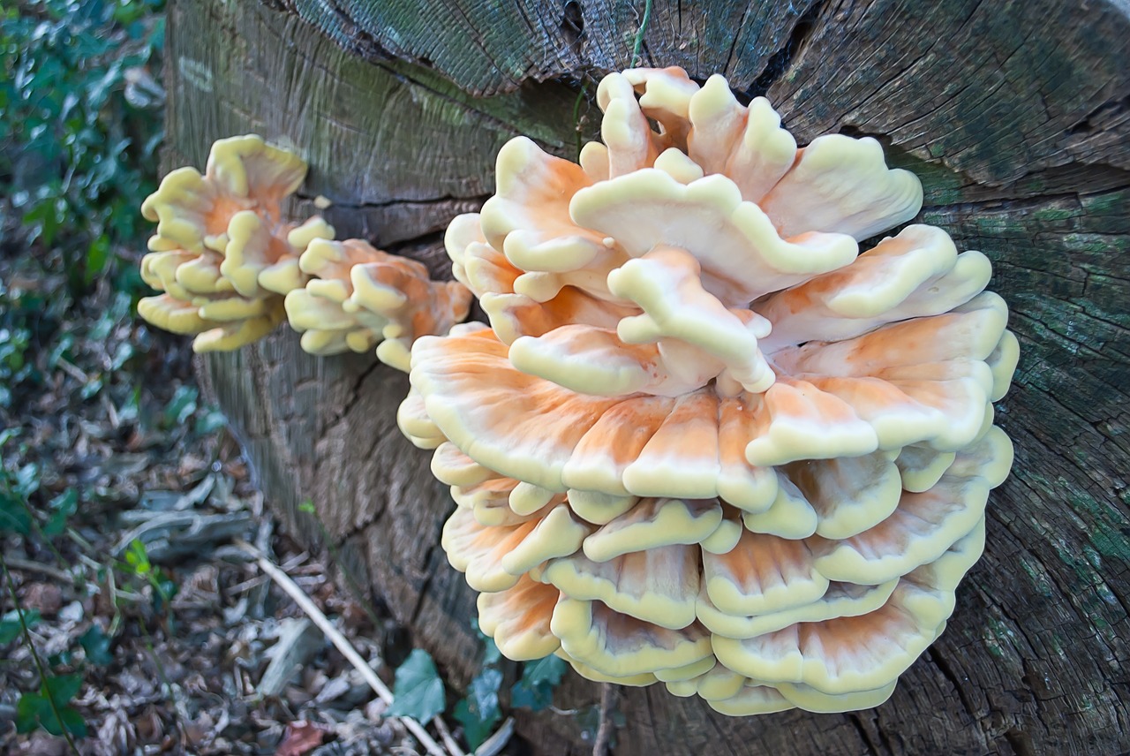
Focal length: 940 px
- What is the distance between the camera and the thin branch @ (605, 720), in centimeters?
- That's 56.8 centimeters.
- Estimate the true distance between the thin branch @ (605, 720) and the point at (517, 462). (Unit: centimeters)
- I'd say 28.0 centimeters.
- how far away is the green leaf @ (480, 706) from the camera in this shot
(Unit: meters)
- Approximately 0.631 meters.
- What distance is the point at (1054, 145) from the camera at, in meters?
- Estimated at 0.371 meters.
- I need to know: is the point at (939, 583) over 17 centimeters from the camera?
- yes
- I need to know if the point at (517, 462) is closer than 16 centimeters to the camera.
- no
